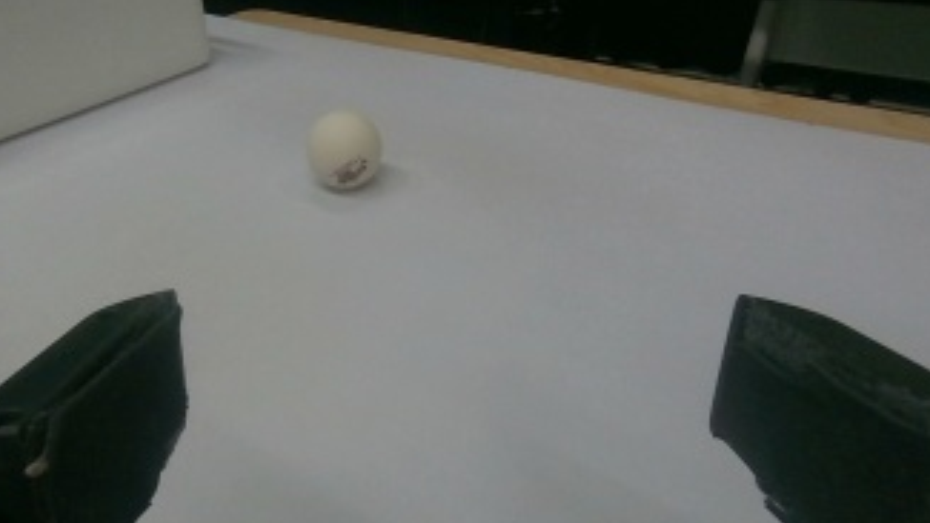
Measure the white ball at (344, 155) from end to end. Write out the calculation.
Actual size ≈ 3.9 cm
Edges: (344, 112), (344, 190)
Apparent size = 190 - 112 = 78 px
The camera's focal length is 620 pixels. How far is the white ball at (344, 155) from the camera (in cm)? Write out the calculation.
Depth = focal length × actual size / apparent size = 620 × 3.9 / 78 = 31.0 cm
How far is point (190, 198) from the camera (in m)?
0.336
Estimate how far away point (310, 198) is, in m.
0.329
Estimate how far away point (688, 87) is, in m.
0.439
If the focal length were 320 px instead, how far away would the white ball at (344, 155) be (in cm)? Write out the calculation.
Depth = focal length × actual size / apparent size = 320 × 3.9 / 78 = 16.0 cm
